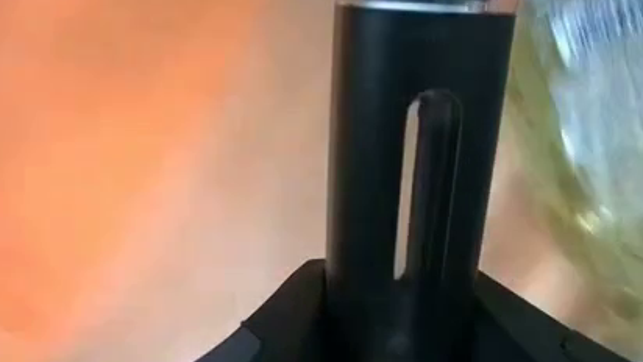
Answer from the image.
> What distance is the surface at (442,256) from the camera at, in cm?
Approx. 8 cm
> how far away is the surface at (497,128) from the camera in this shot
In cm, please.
Approx. 8 cm
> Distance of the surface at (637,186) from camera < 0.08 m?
No
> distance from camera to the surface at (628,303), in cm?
Approx. 19 cm
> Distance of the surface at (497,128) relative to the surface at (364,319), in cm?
Approx. 4 cm
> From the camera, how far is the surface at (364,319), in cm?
Approx. 8 cm
